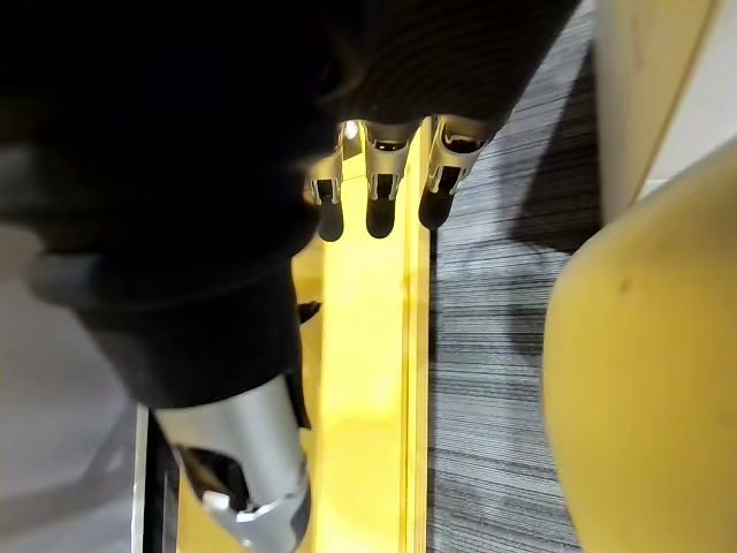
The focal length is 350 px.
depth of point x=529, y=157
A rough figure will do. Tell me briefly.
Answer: 57 cm or so.
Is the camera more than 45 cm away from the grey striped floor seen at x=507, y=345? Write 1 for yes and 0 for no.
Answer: 1
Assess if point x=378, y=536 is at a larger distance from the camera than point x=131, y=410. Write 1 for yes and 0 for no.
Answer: 0
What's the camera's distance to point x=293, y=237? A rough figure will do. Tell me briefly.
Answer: Close to 6 cm.
